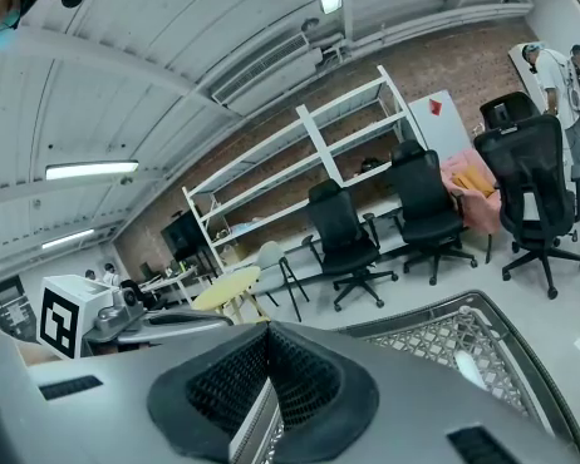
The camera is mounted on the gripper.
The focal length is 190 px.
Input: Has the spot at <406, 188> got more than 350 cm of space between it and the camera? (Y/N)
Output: N
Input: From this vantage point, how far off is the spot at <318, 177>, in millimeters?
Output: about 2603 mm
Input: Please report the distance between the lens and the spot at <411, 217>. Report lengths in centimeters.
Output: about 171.3 cm
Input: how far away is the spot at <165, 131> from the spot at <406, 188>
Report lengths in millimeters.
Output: about 3191 mm
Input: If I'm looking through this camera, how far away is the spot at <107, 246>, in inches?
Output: about 172.0 in
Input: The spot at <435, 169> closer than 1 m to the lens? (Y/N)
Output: N
